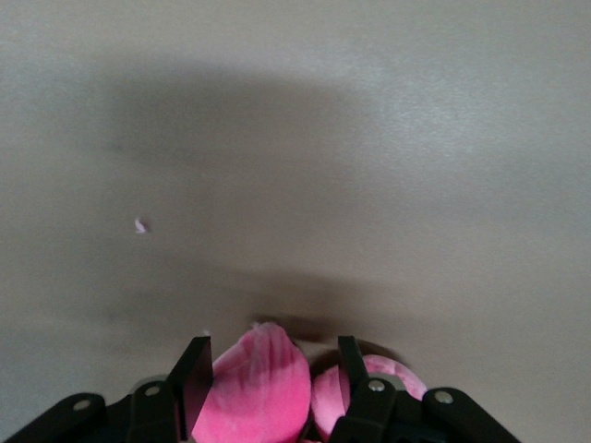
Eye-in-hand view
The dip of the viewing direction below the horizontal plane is 74 deg.
